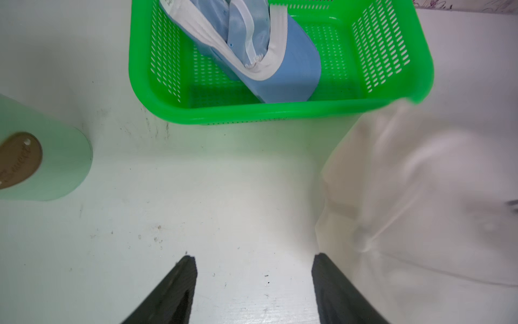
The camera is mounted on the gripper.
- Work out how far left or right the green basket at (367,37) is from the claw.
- right by 19.2 cm
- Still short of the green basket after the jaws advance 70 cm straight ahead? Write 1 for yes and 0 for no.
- 0
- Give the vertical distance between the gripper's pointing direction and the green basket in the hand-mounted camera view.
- up by 12.2 cm
